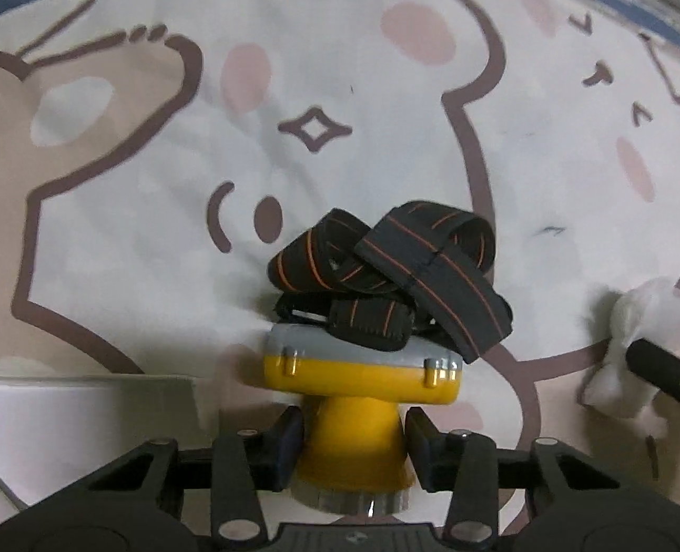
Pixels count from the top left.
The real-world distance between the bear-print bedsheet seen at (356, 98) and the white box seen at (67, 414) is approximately 0.239 m.
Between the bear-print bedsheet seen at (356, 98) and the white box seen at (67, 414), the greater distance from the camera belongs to the bear-print bedsheet.
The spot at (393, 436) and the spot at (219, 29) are 0.254 m apart.
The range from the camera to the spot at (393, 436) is 0.121 m.
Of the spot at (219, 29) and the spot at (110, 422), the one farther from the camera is the spot at (219, 29).
